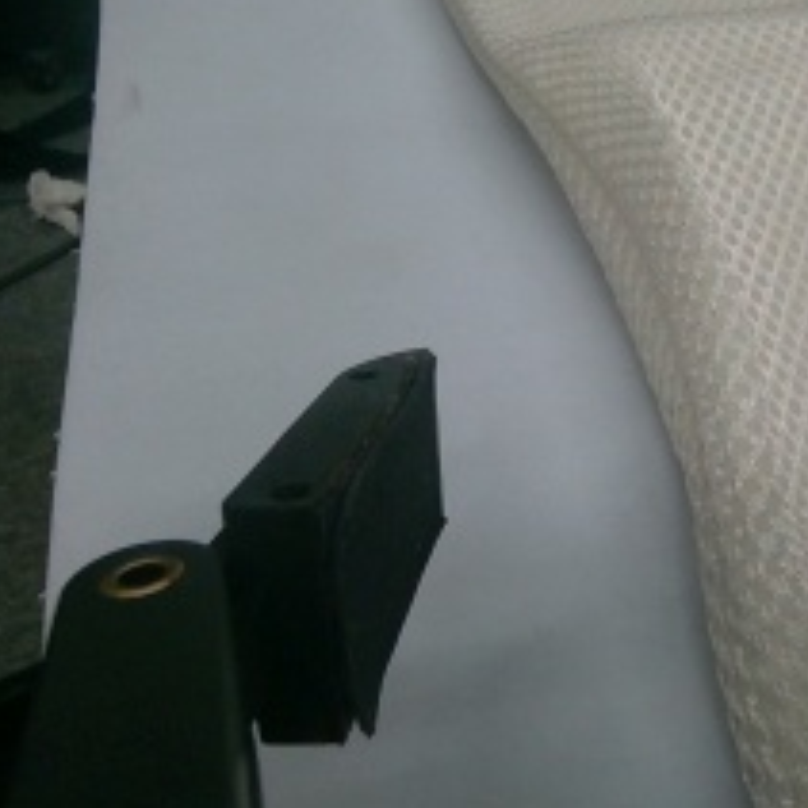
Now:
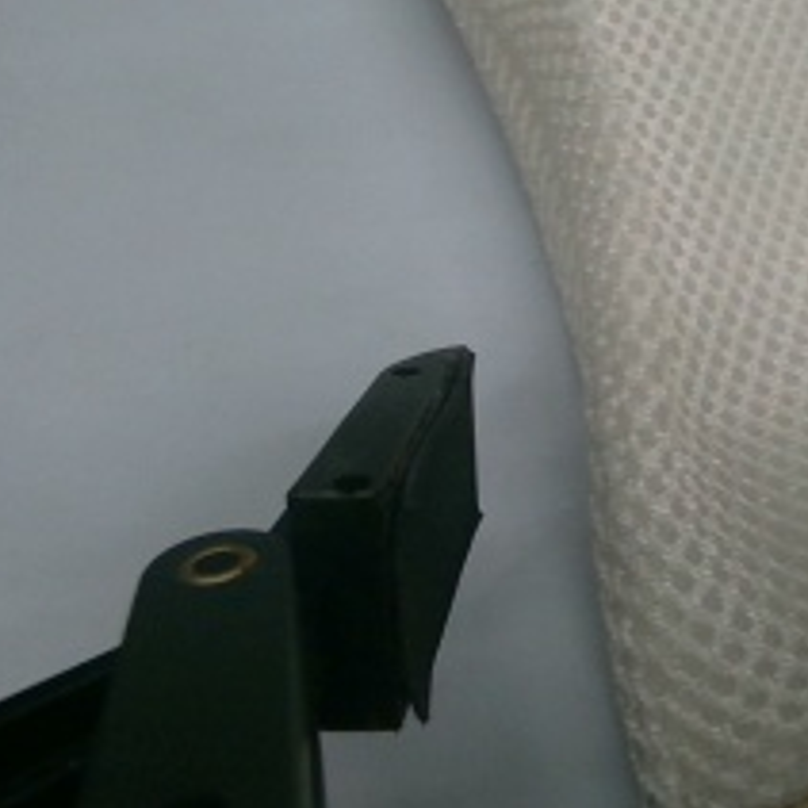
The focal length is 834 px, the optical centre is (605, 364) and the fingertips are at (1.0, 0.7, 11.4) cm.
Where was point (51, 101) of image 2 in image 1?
[175, 217]
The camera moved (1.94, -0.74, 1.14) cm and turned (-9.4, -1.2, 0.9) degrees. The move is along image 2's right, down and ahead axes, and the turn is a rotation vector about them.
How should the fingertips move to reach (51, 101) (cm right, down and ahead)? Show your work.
Match in image 1: (175, 217)
Lens distortion: small
With the camera's turn undone = (175, 217) rotated by (9.4, 1.2, -0.9) degrees = (176, 80)
Shift in x = 176 - 51 = 125 px
Pixels from centre = 176 - 605 = -429 px
Depth = (focal length * move right - pixels from centre * move ahead) / shift = (834 * 1.94 - (-429) * 1.14) / 125 = (1617.96 - (-489.06)) / 125 = 2107.02 / 125 = 16.9 cm
Right of the camera: about -11.4 cm
Down from the camera: about -5.4 cm
From the fingertips = (right, down, depth) - fingertips = (-11.4, -5.4, 16.9) - (1.0, 0.7, 11.4) = (-12.4, -6.1, 5.5) cm
Between the fingers? no
